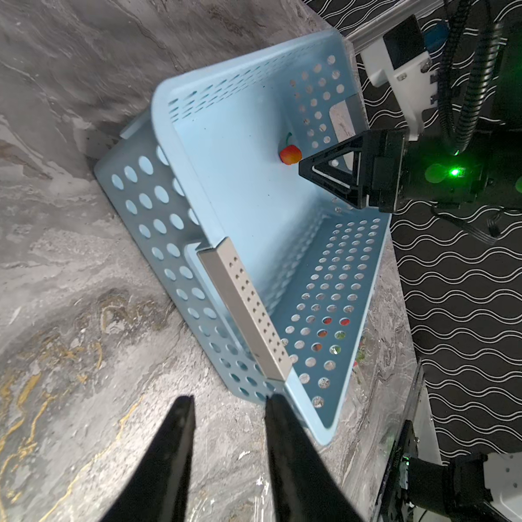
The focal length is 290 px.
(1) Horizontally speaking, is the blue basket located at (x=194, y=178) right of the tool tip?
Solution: No
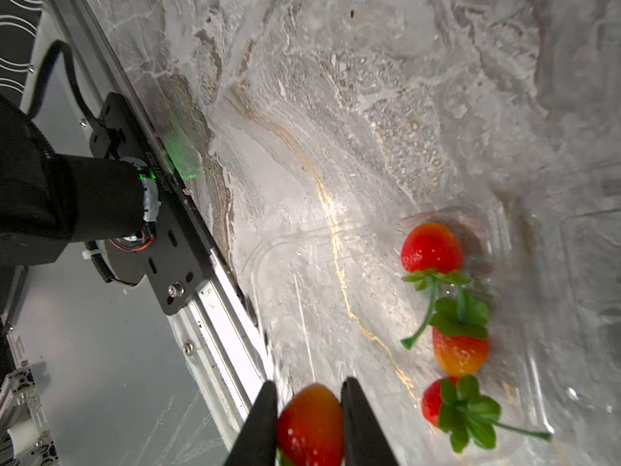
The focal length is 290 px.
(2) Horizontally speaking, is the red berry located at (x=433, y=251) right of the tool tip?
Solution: Yes
